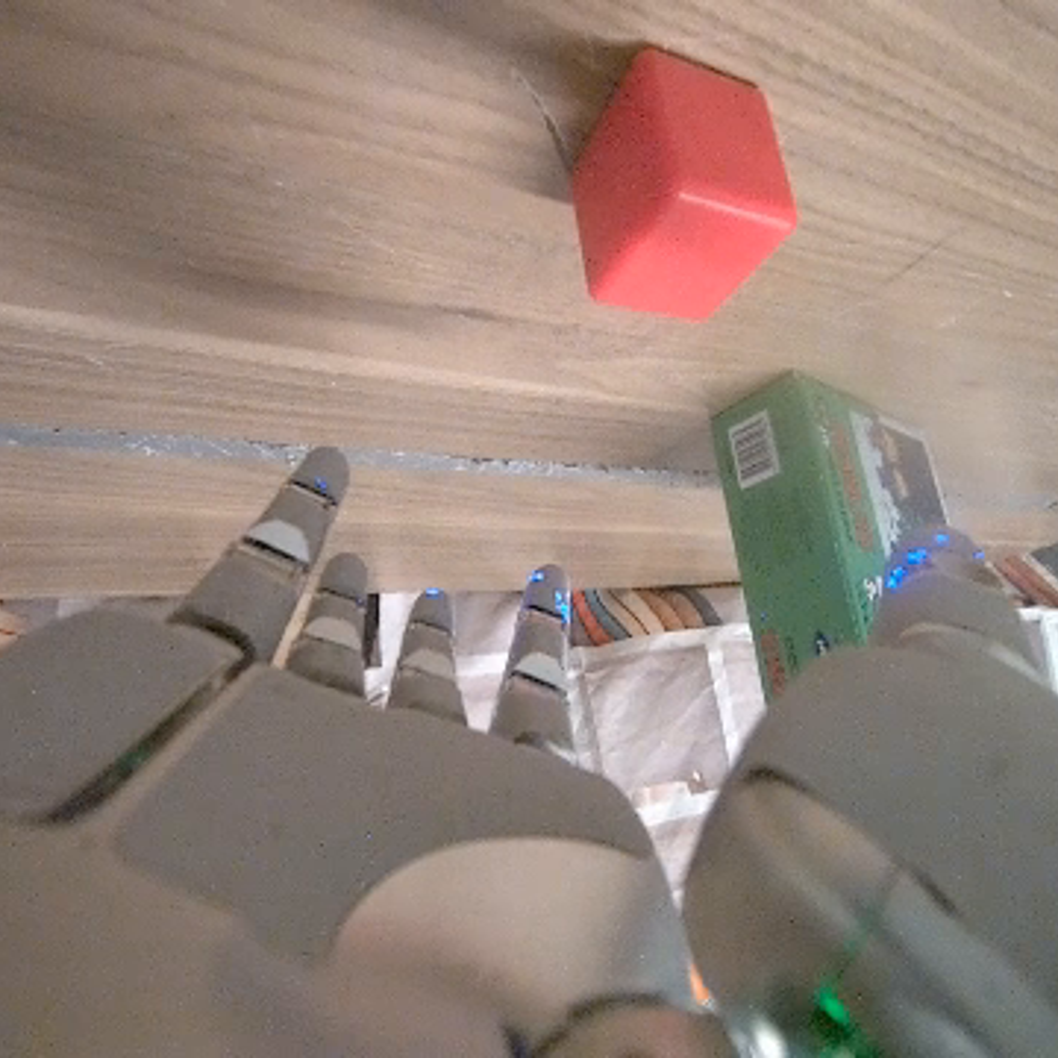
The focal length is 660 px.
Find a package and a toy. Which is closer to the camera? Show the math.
Package: at (824, 468), depth ≈ 30.6 cm
Toy: at (680, 180), depth ≈ 15.1 cm
Comparison: 15.1 < 30.6
Closer: toy
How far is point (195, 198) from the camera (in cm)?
18.3
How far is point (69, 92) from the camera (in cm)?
15.3
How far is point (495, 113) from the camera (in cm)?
17.1
